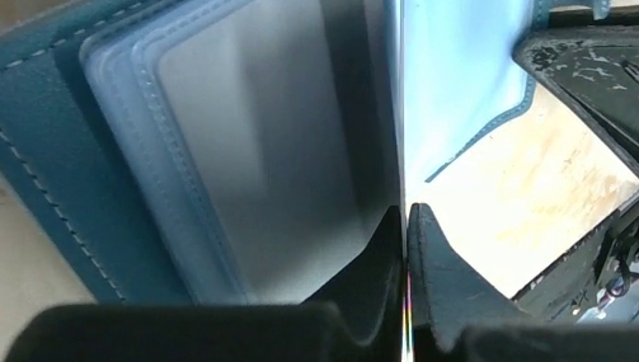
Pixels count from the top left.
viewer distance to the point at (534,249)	32cm
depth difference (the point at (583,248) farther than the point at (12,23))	31cm
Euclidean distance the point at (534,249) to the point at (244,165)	26cm
